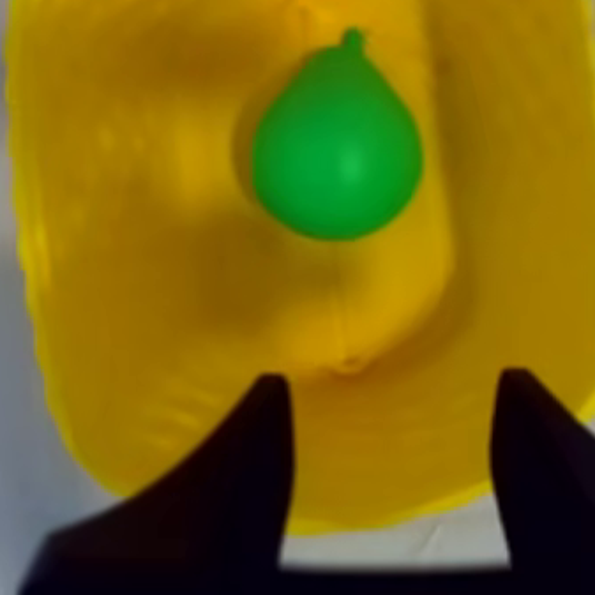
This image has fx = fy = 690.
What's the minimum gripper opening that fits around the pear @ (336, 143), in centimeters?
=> 6.4
